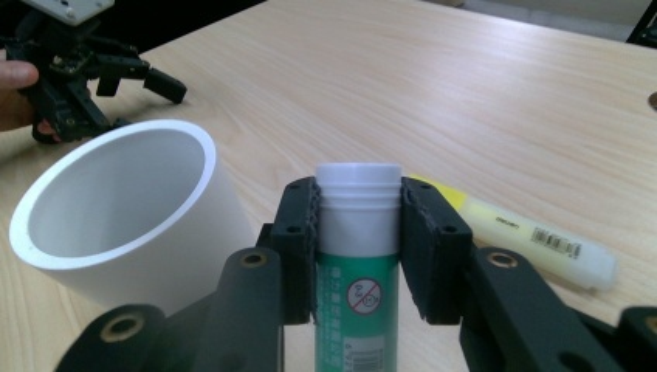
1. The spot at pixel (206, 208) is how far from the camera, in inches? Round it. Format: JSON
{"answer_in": 5}
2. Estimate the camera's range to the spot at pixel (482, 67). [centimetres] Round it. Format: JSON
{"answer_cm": 34}
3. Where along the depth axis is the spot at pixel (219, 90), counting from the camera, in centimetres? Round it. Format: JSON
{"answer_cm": 38}
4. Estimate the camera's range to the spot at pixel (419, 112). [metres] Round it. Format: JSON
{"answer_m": 0.31}
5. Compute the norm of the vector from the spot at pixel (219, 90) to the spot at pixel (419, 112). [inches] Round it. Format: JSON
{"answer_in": 9}
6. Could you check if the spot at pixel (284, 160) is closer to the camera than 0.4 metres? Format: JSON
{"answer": true}
